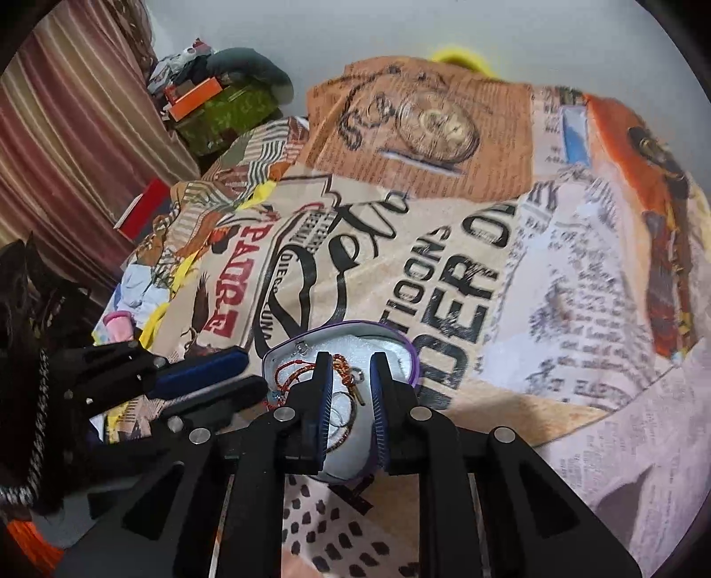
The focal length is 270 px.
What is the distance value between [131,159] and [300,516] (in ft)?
6.028

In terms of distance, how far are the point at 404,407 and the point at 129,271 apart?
2.927 ft

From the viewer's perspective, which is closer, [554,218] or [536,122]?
[554,218]

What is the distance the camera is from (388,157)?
349 millimetres

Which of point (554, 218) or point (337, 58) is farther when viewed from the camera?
point (337, 58)

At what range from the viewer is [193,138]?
122.3 centimetres

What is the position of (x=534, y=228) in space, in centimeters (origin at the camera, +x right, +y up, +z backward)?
(16.0, 5.6, -18.9)

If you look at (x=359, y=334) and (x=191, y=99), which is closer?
(x=359, y=334)

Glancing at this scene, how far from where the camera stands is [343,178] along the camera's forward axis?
375 millimetres

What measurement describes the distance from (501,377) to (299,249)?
0.640 feet

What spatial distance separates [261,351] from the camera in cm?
22.2

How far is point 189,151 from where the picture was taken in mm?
1333

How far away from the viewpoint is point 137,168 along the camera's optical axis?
1.156 meters

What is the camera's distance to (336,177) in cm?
37.9

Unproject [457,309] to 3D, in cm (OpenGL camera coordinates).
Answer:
(7.7, -1.0, -17.9)

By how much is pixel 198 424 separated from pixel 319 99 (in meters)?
0.498

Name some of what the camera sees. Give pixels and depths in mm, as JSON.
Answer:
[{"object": "metal clasp", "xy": [357, 392], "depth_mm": 157}]

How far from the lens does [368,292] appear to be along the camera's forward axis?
205 millimetres
